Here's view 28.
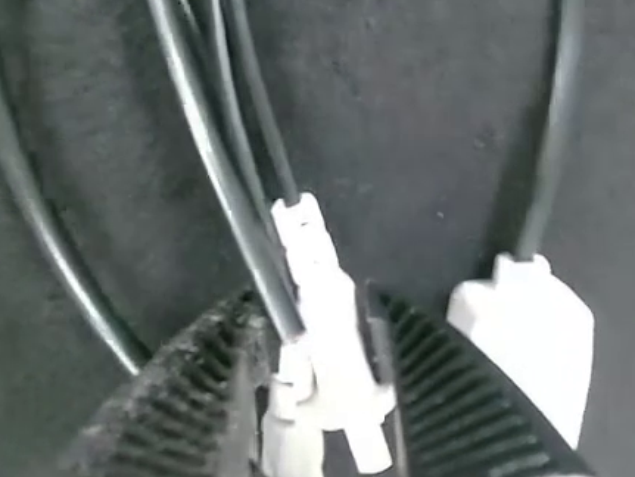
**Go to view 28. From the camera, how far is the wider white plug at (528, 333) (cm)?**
13.8 centimetres

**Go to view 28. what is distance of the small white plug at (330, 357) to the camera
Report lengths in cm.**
12.6 centimetres

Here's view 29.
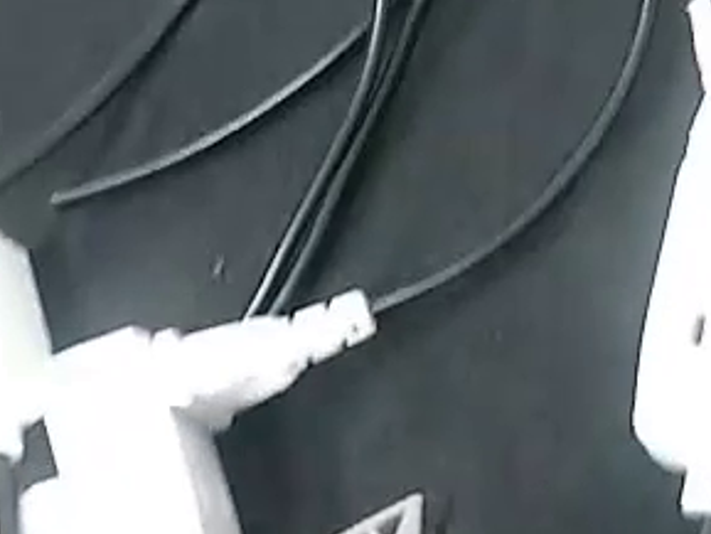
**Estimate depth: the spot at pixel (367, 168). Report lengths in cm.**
23.2 centimetres

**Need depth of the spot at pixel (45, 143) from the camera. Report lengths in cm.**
28.2 centimetres

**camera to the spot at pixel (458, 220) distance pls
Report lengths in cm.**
21.6 centimetres

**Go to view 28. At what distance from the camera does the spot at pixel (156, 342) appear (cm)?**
15.0 centimetres

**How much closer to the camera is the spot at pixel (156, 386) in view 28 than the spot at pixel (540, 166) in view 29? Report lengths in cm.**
10.7 centimetres

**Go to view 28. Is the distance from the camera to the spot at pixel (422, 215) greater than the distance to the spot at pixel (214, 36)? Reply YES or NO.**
YES

